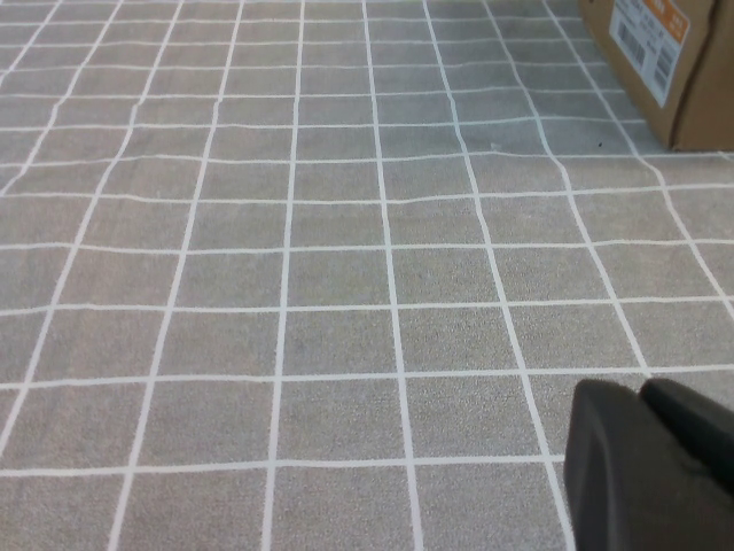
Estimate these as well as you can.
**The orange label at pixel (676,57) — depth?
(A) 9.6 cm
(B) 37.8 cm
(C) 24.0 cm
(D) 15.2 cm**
B

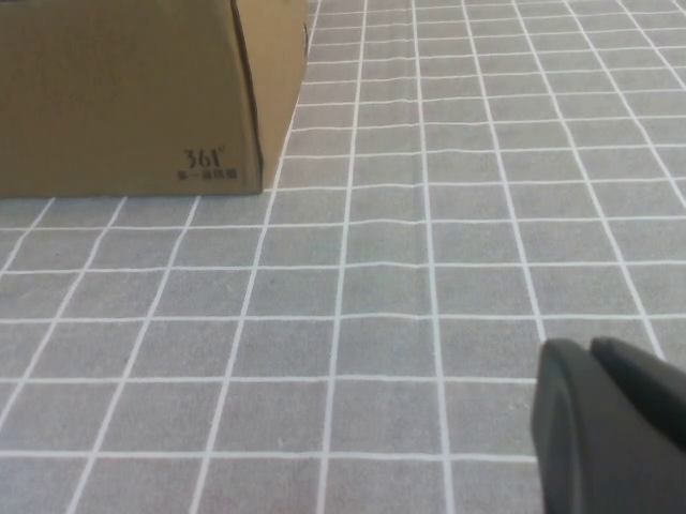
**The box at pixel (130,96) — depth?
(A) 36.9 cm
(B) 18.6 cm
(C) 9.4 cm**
A

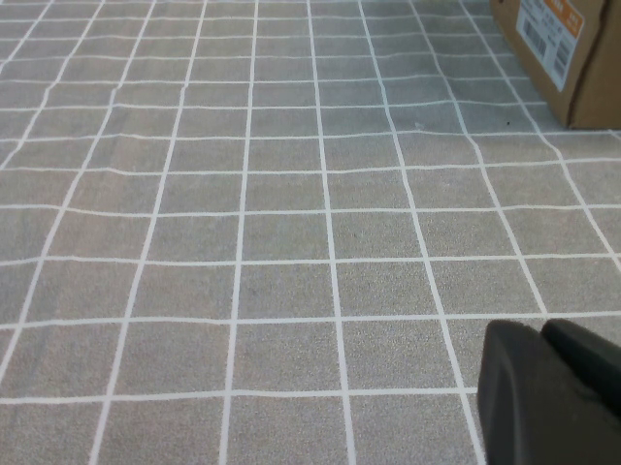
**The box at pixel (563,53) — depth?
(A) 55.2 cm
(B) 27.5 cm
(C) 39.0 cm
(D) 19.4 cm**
C

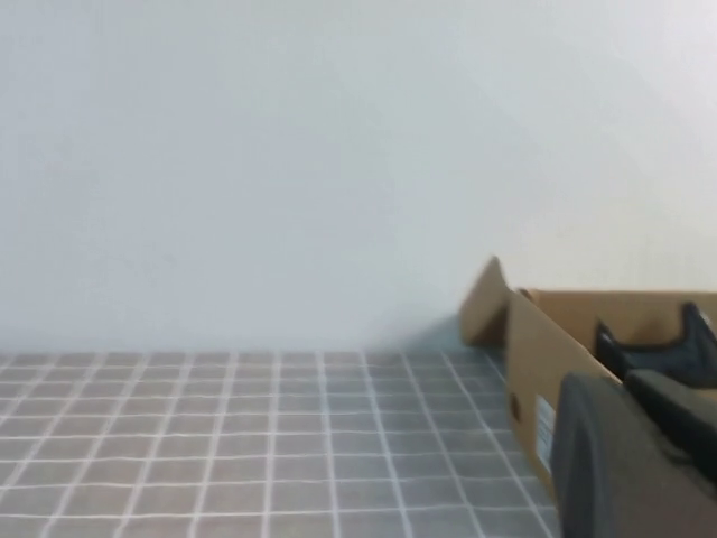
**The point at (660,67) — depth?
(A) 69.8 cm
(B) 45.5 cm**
A

